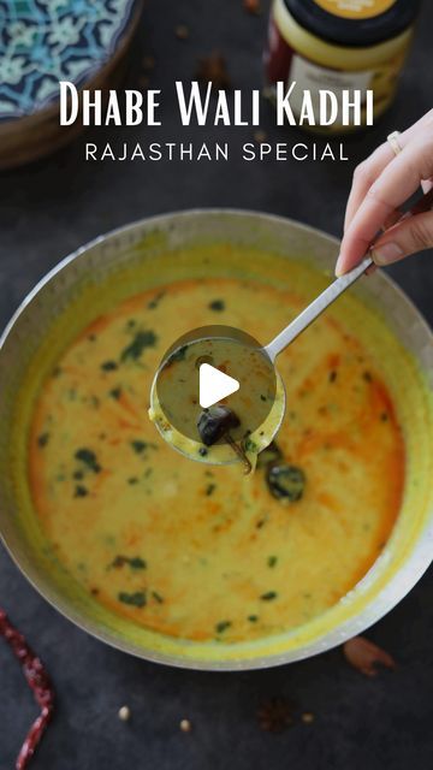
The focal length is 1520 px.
the jar label at (x=322, y=83) observed depth: 94.3 cm.
distance camera to the whole spice on table at (x=367, y=656): 91.4 cm.
measured depth of the ladle handle: 83.7 cm.
lens-to-point at (x=225, y=312) distance: 95.7 cm.
